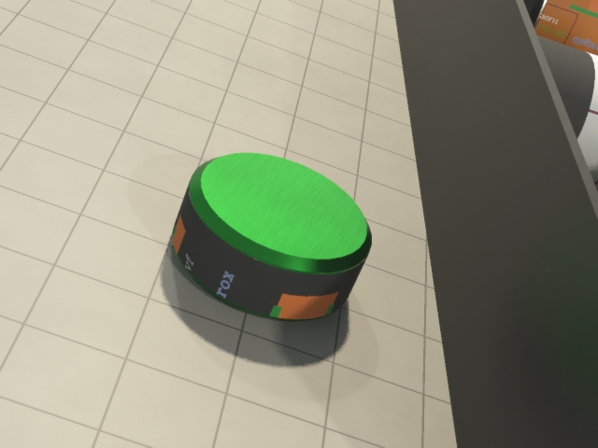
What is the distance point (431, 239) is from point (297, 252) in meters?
0.13

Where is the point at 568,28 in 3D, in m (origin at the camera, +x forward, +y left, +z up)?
(0.686, -0.160, 0.116)

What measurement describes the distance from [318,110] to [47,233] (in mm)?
227

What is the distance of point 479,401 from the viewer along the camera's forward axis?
0.46m

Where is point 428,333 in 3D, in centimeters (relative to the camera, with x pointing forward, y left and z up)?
(52.7, -5.9, -5.0)

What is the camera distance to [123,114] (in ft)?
1.94

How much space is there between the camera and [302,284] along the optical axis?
1.577 feet

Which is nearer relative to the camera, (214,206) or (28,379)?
(28,379)

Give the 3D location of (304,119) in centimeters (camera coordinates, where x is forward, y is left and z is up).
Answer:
(65.7, -0.3, 6.0)

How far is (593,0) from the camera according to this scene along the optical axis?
0.68 meters

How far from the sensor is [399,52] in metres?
0.78

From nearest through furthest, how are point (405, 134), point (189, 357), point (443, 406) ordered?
point (189, 357) < point (443, 406) < point (405, 134)

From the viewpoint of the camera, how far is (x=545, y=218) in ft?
1.48

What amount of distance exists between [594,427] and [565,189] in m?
0.11

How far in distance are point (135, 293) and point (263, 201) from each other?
6.9 centimetres

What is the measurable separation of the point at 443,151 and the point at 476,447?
0.680ft

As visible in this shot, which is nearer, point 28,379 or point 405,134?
point 28,379

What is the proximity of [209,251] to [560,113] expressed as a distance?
6.08 inches

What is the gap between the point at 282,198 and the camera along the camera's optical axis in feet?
1.67

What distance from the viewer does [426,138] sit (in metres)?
0.65

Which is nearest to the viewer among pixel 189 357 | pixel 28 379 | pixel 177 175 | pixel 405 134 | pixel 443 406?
pixel 28 379

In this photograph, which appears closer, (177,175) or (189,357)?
(189,357)

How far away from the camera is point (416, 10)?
0.78m
